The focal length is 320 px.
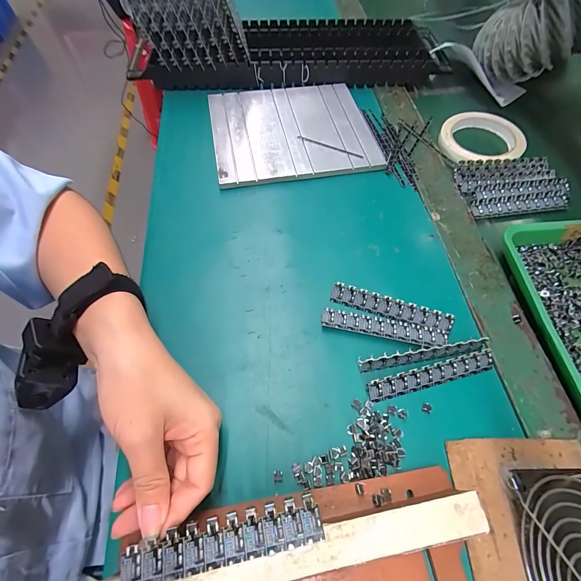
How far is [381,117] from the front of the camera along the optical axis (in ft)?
1.45

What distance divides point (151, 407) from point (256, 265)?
0.553 feet

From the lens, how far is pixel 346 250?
32.9 centimetres

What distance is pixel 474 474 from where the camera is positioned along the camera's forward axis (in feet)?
0.73

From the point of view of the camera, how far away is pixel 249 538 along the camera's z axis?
17.4 centimetres

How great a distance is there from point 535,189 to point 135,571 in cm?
49.1

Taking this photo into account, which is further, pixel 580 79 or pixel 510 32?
pixel 580 79

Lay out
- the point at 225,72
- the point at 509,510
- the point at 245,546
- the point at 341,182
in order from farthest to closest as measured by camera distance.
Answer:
the point at 225,72 > the point at 341,182 > the point at 509,510 > the point at 245,546

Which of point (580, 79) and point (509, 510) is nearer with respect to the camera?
point (509, 510)

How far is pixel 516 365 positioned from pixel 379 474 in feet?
0.50

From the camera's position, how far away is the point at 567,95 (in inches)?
19.93

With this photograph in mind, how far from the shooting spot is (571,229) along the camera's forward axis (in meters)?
0.32

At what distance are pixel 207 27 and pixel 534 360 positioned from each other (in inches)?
20.61

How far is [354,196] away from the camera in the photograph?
0.36 m

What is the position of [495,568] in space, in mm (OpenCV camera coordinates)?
(131, 177, 197)

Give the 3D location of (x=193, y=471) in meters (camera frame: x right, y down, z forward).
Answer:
(-0.059, 0.109, 0.190)

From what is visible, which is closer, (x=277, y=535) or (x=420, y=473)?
(x=277, y=535)

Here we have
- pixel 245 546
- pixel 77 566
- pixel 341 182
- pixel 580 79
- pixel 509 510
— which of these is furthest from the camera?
pixel 580 79

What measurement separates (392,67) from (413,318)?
1.297ft

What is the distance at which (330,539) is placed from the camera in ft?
0.57

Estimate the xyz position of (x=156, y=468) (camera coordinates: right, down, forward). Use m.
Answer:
(-0.077, 0.102, 0.181)

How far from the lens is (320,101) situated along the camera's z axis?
44.5cm

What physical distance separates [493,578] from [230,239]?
33.3 cm
